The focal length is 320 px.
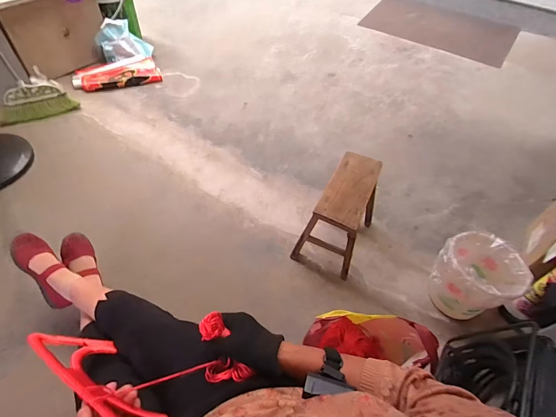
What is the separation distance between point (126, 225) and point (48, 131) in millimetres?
813

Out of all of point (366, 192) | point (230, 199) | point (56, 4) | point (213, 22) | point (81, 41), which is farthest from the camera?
point (213, 22)

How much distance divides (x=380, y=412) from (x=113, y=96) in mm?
2033

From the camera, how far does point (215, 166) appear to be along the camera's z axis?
144.6 centimetres

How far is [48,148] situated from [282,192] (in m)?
1.130

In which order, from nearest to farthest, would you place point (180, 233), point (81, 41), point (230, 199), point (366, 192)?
point (366, 192) < point (180, 233) < point (230, 199) < point (81, 41)

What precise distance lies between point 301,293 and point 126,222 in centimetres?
71.0

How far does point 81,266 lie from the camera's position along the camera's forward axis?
3.235 ft

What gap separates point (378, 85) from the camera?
1707 millimetres

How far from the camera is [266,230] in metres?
1.228

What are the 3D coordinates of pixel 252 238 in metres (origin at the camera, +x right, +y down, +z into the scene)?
(-0.095, 0.112, 1.205)

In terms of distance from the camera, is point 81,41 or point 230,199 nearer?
point 230,199

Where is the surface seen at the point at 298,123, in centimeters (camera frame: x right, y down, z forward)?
(10.6, -44.5, 166.7)

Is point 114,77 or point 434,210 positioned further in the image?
point 114,77

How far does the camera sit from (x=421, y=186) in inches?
53.95

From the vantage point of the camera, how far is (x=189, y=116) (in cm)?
172.6

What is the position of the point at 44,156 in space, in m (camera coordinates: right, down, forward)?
(-1.078, -0.242, 1.468)

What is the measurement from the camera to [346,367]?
46.6 centimetres

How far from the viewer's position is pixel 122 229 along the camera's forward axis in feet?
3.917

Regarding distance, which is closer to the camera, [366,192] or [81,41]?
[366,192]

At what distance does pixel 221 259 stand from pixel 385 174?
2.657 ft

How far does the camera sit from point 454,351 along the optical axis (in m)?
0.919

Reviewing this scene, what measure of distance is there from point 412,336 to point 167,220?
937 mm
